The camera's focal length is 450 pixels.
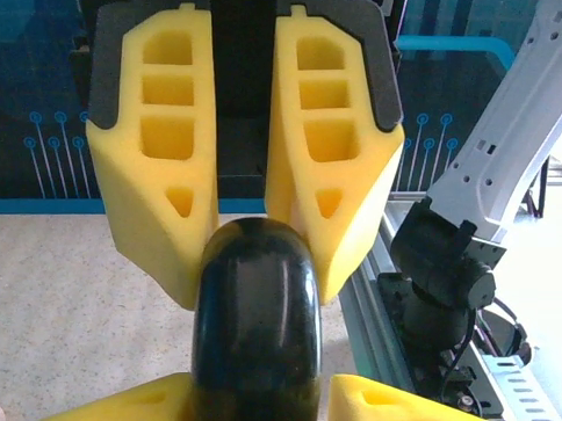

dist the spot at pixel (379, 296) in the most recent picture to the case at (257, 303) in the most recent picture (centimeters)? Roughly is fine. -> 49
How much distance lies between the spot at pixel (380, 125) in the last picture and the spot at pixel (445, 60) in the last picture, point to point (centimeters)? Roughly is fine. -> 63
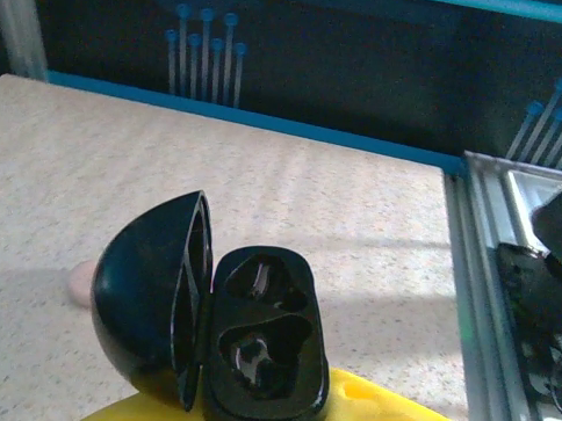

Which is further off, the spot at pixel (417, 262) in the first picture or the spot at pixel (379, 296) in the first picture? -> spot at pixel (379, 296) in the first picture
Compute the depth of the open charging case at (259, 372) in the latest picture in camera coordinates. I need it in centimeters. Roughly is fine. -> 7
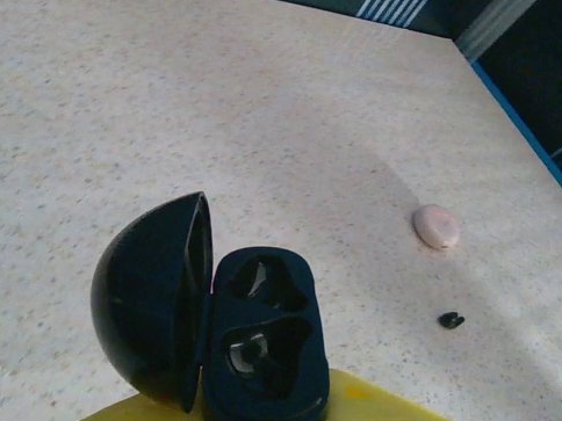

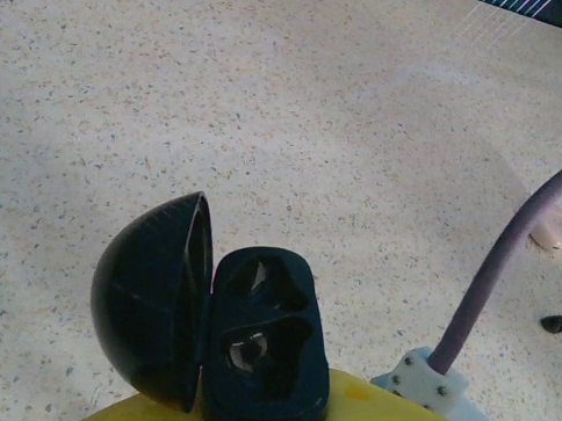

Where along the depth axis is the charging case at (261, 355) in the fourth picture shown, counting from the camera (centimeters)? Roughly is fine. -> 8
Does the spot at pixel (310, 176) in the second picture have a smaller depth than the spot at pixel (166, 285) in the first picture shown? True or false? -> false
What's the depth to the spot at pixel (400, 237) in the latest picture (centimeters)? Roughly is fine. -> 37
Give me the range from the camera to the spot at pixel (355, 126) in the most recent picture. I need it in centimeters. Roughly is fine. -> 41
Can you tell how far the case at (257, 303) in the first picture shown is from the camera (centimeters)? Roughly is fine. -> 7
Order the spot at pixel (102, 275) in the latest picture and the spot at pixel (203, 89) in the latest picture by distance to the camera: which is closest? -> spot at pixel (102, 275) in the latest picture
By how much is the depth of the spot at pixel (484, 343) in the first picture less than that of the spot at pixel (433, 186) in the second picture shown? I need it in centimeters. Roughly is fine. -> 14
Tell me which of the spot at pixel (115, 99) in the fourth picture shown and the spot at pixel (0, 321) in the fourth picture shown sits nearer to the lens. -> spot at pixel (0, 321) in the fourth picture shown
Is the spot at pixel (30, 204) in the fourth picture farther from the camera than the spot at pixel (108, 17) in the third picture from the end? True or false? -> false
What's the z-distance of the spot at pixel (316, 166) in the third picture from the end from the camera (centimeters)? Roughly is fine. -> 62
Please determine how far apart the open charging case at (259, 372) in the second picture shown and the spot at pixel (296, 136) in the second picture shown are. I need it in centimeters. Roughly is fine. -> 62
